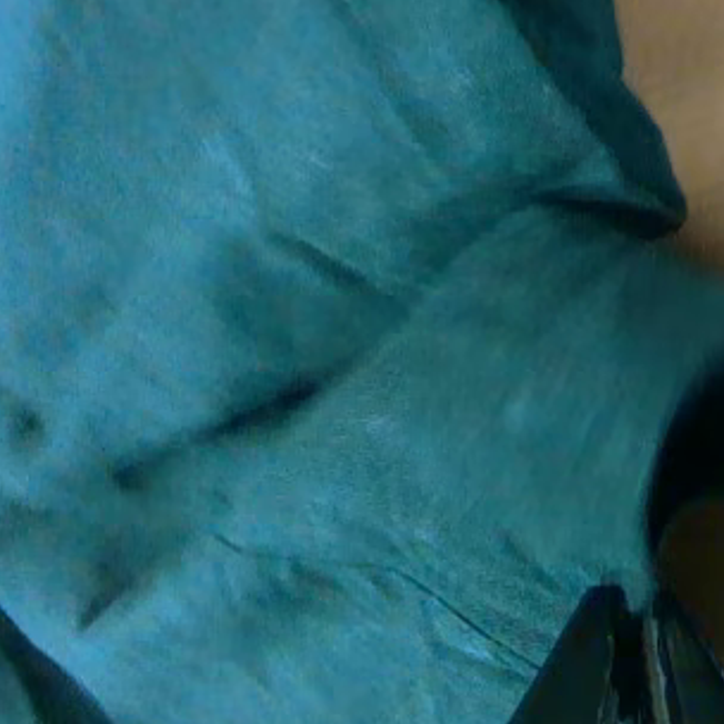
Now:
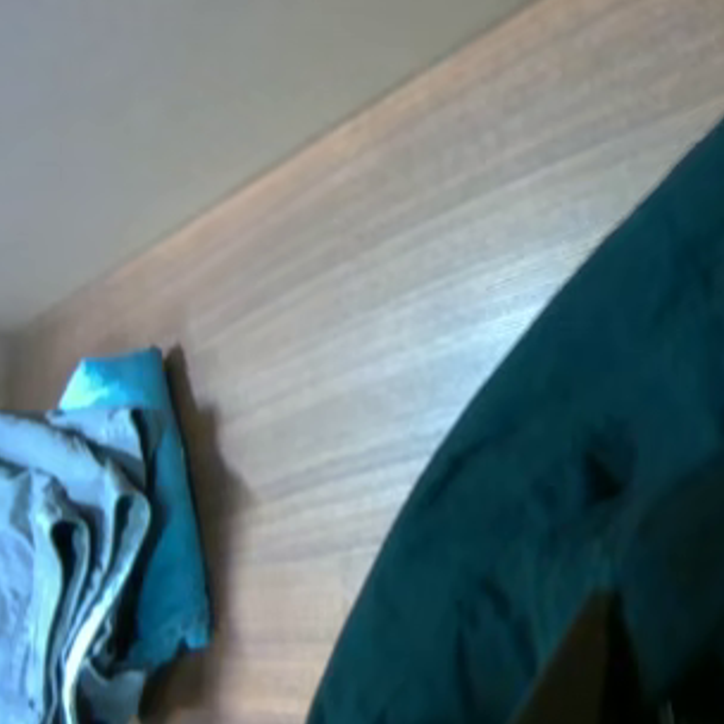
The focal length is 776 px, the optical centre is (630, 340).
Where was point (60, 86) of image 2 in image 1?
out of view
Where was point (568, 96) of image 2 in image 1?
out of view
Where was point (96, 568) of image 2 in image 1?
out of view
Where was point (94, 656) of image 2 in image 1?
out of view
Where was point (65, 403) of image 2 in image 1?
out of view
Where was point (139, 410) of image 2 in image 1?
out of view
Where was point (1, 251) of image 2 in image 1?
out of view
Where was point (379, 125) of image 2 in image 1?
out of view
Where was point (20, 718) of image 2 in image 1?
out of view
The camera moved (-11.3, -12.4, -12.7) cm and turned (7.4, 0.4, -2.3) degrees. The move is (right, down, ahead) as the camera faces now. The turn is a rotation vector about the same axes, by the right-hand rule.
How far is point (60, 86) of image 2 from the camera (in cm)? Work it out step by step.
Match in image 1: out of view, so can't triangulate
Depth by eye: about 42.8 cm
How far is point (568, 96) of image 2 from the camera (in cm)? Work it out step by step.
Match in image 1: out of view, so can't triangulate
Depth by eye: about 39.3 cm
